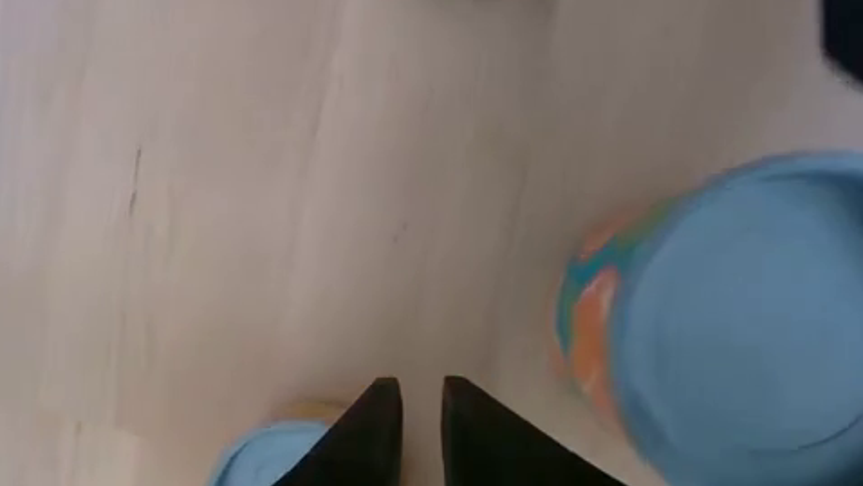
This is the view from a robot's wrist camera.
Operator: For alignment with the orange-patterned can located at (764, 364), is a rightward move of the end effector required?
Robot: Yes
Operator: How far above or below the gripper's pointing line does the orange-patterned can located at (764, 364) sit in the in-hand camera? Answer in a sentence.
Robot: You need 0.9 cm up.
